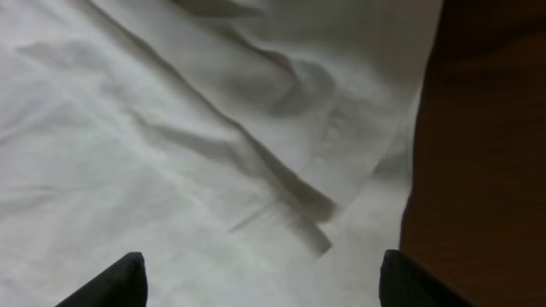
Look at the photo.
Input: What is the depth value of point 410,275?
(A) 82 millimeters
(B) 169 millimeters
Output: A
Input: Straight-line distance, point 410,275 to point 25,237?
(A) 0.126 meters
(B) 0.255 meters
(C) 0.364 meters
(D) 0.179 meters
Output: D
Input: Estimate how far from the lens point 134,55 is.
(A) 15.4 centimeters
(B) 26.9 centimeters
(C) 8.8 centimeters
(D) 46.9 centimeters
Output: A
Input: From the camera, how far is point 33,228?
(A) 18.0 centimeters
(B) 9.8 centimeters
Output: A
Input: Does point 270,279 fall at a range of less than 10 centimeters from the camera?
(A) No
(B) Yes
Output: A
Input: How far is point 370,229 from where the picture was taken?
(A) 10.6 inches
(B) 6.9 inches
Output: B
